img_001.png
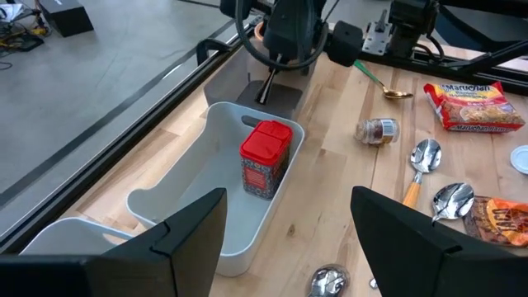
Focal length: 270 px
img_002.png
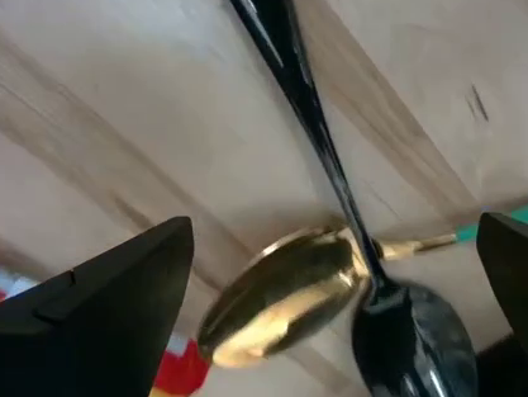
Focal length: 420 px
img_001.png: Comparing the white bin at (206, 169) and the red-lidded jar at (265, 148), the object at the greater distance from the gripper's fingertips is the white bin.
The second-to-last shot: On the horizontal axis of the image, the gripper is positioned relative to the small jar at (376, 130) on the left.
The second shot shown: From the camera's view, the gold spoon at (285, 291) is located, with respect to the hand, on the left.
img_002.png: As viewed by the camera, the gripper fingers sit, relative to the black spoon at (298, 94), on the right.
